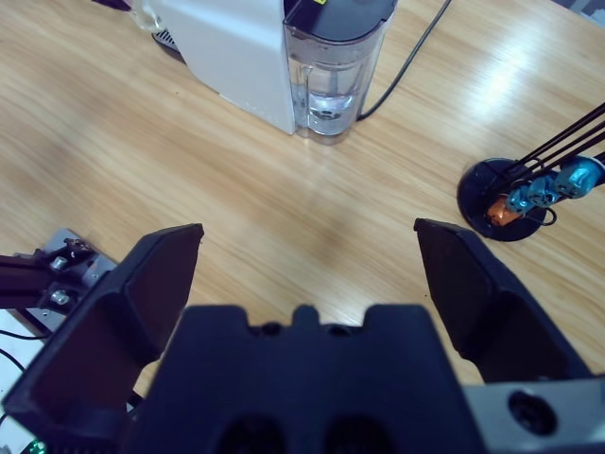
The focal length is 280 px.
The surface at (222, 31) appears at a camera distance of 270 mm.
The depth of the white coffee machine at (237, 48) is 281 mm.
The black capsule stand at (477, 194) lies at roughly 357 mm from the camera.
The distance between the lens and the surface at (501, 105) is 388 mm.
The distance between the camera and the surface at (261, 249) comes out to 362 mm.
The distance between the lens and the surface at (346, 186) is 374 mm.
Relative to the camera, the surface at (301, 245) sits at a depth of 362 mm.
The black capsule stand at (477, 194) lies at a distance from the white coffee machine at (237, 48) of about 325 mm.
